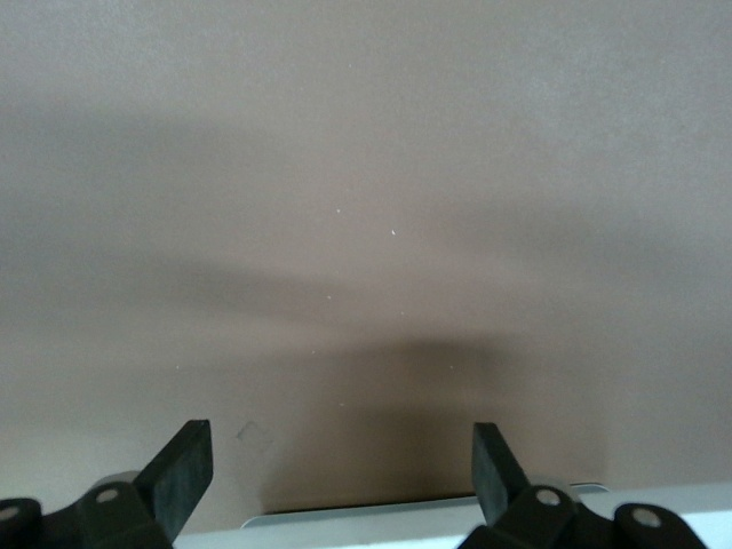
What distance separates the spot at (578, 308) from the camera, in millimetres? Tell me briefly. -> The spot at (578, 308) lies at roughly 286 mm from the camera.
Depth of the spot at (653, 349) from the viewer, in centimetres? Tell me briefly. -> The z-distance from the camera to the spot at (653, 349) is 29.5 cm.
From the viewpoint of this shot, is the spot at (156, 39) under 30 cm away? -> Yes.
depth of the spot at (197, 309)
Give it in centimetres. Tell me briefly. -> The camera sees the spot at (197, 309) at a depth of 29.2 cm.
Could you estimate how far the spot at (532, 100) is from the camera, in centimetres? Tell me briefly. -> The camera is separated from the spot at (532, 100) by 24.4 cm.
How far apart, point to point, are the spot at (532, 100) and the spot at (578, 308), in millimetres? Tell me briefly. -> The real-world distance between the spot at (532, 100) and the spot at (578, 308) is approximately 133 mm.
